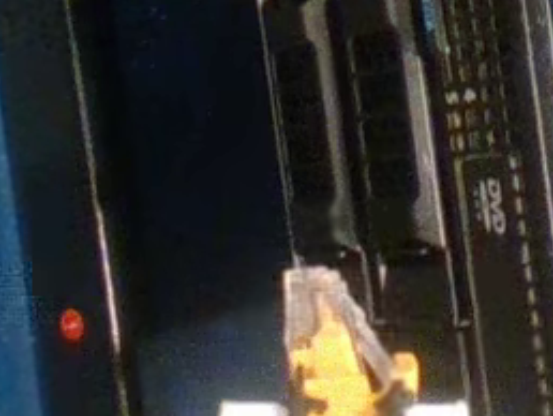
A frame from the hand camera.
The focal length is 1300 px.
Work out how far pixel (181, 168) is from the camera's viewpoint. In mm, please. 416
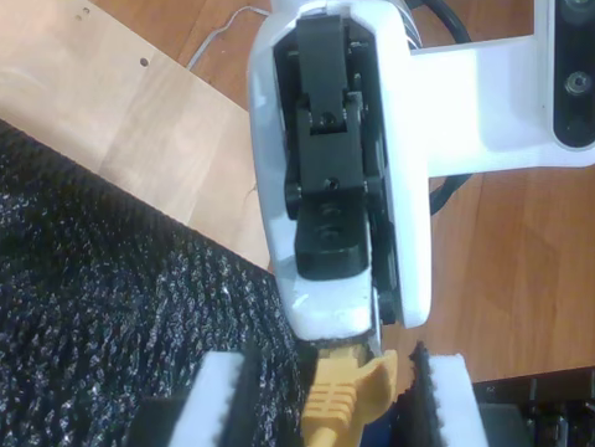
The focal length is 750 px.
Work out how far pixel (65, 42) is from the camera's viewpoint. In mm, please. 641
